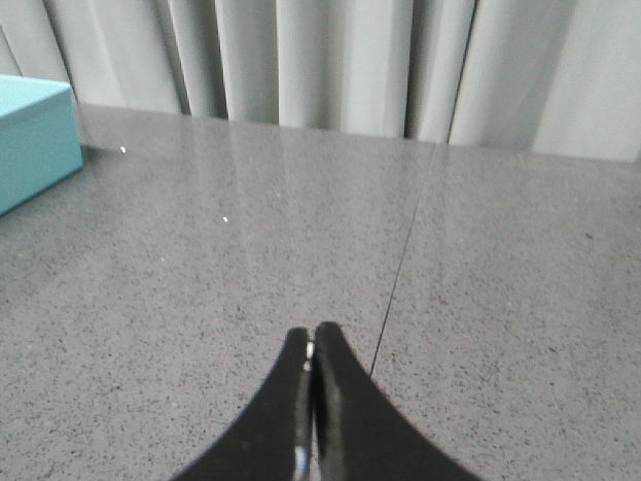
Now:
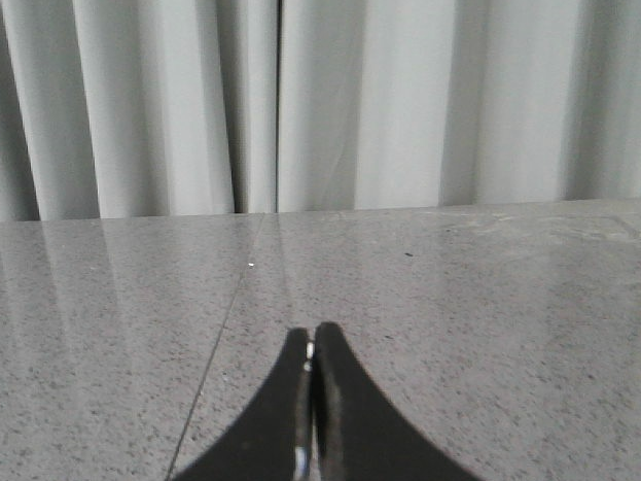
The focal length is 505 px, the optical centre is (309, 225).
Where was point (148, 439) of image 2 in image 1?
hidden
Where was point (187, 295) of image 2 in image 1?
[360, 248]
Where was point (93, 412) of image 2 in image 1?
hidden
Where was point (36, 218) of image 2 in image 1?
[224, 117]
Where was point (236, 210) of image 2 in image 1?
[405, 132]
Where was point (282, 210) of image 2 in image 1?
[454, 141]
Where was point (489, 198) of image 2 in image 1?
out of view
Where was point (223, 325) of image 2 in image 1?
[392, 295]
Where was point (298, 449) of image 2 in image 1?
on the gripper
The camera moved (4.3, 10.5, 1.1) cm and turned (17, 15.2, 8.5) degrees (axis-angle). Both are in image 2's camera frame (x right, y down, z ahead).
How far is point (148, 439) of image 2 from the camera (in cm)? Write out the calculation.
Match in image 1: hidden, so can't triangulate
Depth by eye: about 27.1 cm
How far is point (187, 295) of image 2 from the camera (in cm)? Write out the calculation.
Match in image 1: (360, 248)
Lens distortion: small
Without the rotation = (360, 248) rotated by (-17, -15.2, -8.5) degrees = (238, 408)
Shift in y = 408 - 295 = 113 px
Pixels from centre = 408 - 225 = 183 px
Depth = (focal length * move down - pixels from centre * move ahead) / shift = (505 * 10.5 - 183 * 1.1) / 113 = (5302.5 - 201.3) / 113 = 5101.2 / 113 = 45.1 cm
